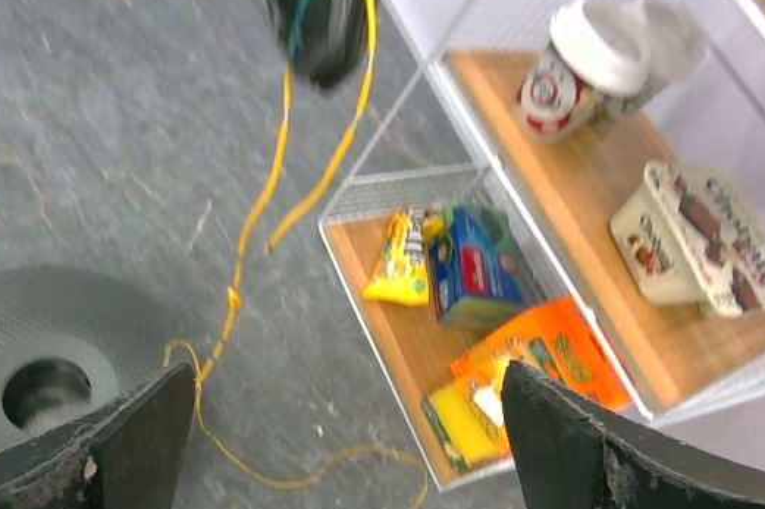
Compared to the yellow candy bag at pixel (401, 275), does the perforated spool lie to the left or the right in this wrist-camera image?
Options: left | right
Answer:
left
hey, quick one: if someone slid the perforated spool over to the yellow candy bag at pixel (401, 275), would it be getting closer to the camera or farther from it?
Options: farther | closer
Answer:
farther
